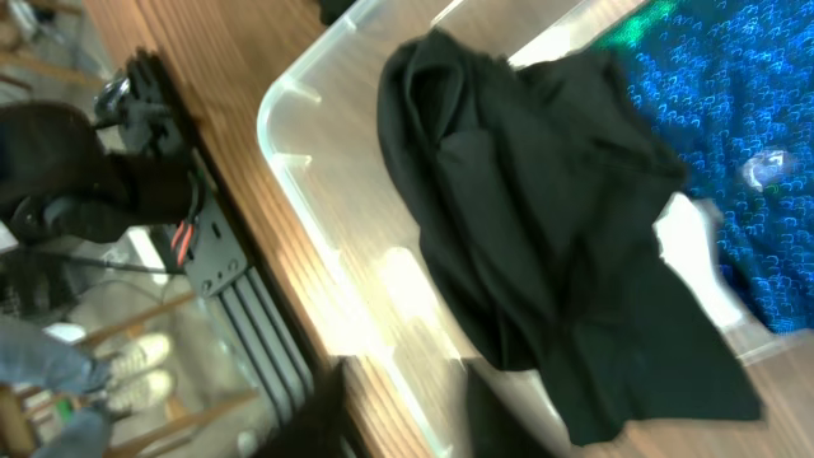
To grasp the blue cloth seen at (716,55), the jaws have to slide right.
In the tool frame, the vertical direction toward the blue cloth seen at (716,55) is up.
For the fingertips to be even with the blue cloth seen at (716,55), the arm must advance 0.159 m.
